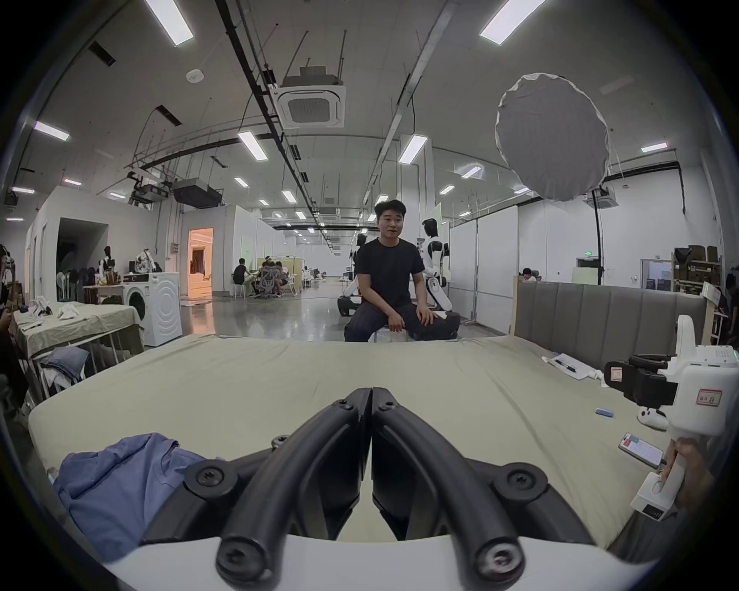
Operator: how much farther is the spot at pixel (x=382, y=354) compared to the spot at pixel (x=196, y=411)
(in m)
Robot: 0.56 metres
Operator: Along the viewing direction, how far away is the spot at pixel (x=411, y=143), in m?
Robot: 3.65 metres
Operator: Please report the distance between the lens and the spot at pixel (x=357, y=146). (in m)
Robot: 5.81 metres
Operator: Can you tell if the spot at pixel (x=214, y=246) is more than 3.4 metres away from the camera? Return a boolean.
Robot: true
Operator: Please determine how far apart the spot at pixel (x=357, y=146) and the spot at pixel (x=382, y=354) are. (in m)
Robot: 6.94 metres
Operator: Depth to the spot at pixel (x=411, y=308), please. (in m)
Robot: 1.58 metres
